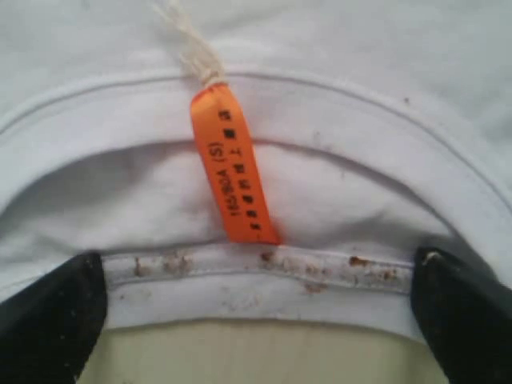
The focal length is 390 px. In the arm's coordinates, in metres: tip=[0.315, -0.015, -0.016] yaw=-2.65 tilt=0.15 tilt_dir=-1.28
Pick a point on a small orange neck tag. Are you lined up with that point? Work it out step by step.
Small orange neck tag: pixel (221, 132)
Spot straight below the gripper: (258, 269)
Gap right in the picture ~ -0.011 m
Gap up in the picture ~ 0.045 m
Picture right, in the arm's axes = (cos(yaw), sin(yaw)) = (cos(-2.65), sin(-2.65)) = (-0.882, -0.472)
Picture up, in the arm's axes = (-sin(yaw), cos(yaw)) = (0.472, -0.882)
Move = gap right * picture right + gap up * picture up = -0.011 * (-0.882, -0.472) + 0.045 * (0.472, -0.882) = (0.031, -0.034) m
Target = tip + move = (0.315, -0.015) + (0.031, -0.034) = (0.346, -0.049) m
Distance to move = sqrt(0.031**2 + (-0.034)**2) = 0.046 m
Lined up (within 0.02 m)? 0.046 >= 0.02, so no
